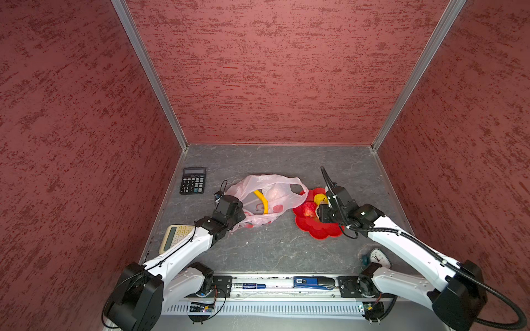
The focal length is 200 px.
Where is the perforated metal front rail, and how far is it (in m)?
(178, 310), 0.710 m
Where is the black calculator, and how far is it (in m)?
(193, 181), 1.039 m
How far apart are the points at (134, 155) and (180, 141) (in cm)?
41.7
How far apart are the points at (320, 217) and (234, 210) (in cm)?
31.4
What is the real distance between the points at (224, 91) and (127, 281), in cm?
83.7
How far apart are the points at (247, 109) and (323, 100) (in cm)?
39.9
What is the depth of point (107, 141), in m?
0.685
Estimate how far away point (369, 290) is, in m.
0.661
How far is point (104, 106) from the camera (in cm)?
67.8
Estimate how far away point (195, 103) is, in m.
1.042
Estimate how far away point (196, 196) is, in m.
1.009
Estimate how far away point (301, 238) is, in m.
0.876
